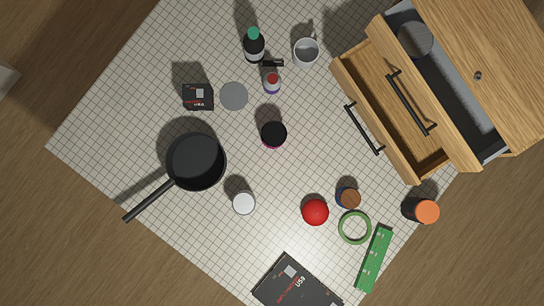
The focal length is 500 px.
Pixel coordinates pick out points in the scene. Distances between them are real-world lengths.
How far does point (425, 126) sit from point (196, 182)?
672mm

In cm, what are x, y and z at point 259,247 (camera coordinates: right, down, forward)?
(-3.8, 28.0, 146.8)

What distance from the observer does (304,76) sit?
149.2cm

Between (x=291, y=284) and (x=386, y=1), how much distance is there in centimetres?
88.7

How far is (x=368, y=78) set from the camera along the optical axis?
53.78 inches

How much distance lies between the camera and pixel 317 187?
4.853ft

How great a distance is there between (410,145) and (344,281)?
0.445 metres

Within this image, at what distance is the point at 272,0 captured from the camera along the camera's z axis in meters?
1.499

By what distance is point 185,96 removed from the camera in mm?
1358

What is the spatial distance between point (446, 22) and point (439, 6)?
0.121 ft

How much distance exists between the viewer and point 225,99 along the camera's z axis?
1480mm

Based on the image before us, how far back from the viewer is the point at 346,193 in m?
1.385

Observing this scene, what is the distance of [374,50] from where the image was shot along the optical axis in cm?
137.0

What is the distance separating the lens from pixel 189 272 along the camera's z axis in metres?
2.053

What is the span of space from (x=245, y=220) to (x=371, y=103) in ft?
1.629

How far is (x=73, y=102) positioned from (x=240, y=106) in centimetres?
94.9

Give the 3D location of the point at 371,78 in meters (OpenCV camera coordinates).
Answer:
(0.272, -0.205, 1.366)

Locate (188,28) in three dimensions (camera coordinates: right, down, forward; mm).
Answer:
(-251, -373, 1490)
